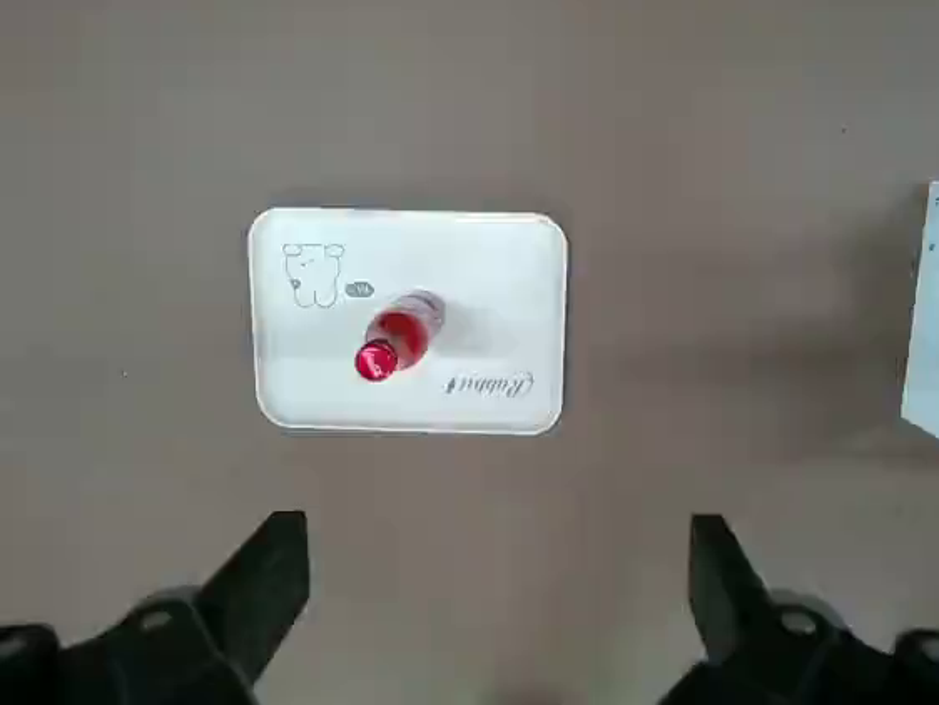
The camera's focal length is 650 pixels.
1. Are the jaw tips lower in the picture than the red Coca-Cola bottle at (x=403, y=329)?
yes
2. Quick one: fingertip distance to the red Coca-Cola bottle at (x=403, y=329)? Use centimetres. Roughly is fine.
37 centimetres
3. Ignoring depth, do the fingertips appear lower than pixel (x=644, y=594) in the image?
no
